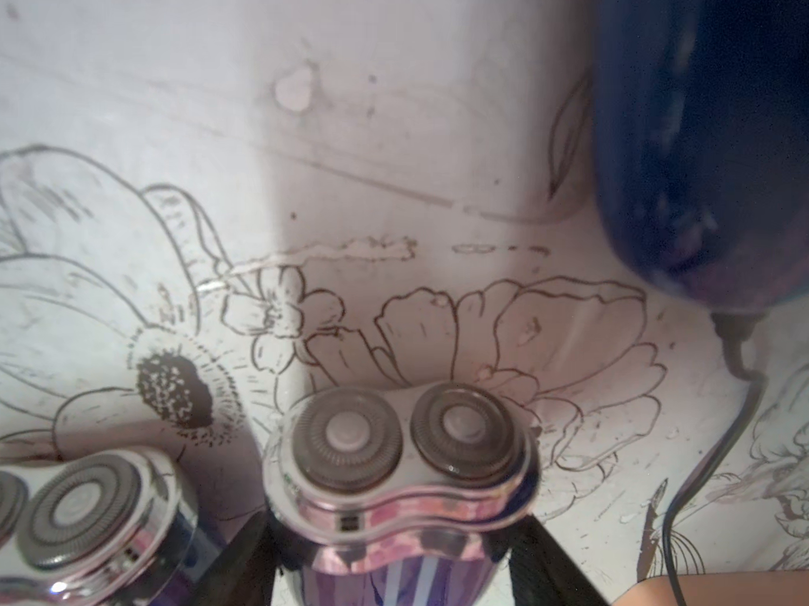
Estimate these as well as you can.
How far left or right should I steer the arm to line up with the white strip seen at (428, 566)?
Taken left-right from the claw, the white strip seen at (428, 566) is located 0.006 meters to the right.
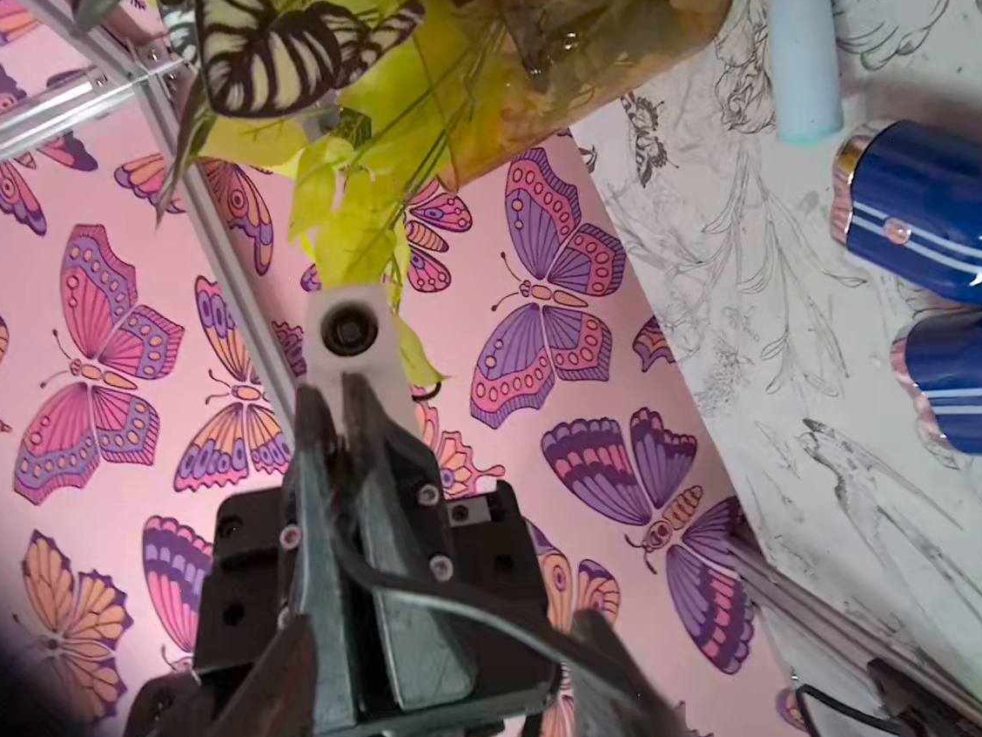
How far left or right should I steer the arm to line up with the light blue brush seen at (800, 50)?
Taken left-right from the claw, the light blue brush seen at (800, 50) is located 0.147 meters to the right.
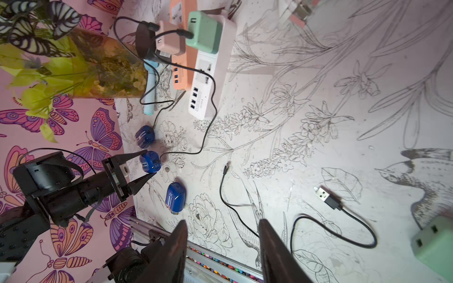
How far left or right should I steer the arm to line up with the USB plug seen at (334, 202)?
Taken left-right from the claw, the USB plug seen at (334, 202) is located 0.136 meters to the right.
